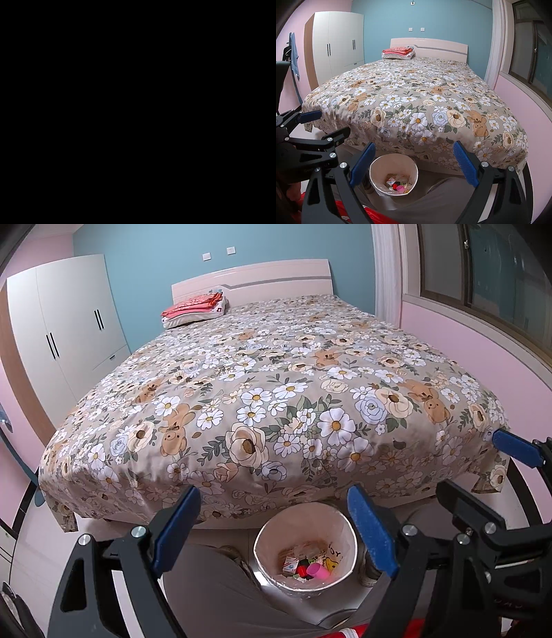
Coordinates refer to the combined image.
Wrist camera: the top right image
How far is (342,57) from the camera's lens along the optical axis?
1683mm

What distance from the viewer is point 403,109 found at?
1.444 feet

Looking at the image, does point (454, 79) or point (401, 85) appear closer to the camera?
point (401, 85)

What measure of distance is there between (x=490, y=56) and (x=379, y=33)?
2.60 metres

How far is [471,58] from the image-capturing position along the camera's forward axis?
1822 mm

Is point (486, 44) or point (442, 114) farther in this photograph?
point (486, 44)

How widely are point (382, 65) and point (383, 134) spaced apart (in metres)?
1.31

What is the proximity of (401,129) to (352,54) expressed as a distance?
261.9 centimetres

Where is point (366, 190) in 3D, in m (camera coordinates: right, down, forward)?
(-0.323, 0.508, 0.508)

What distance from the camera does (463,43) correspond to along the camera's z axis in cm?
169.0

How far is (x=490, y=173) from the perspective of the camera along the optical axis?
6.5 centimetres

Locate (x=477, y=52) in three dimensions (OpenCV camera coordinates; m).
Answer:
(1.339, -1.339, 1.693)

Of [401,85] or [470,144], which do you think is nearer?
[470,144]

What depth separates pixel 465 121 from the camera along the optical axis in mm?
382

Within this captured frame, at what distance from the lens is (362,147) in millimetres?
565

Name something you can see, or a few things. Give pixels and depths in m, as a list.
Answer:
- white wardrobe [339, 44]: 1.433 m
- bin [393, 174]: 0.651 m
- pillow [398, 51]: 1.728 m

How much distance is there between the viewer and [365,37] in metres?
2.04

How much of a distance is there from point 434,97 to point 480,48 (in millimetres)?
2155
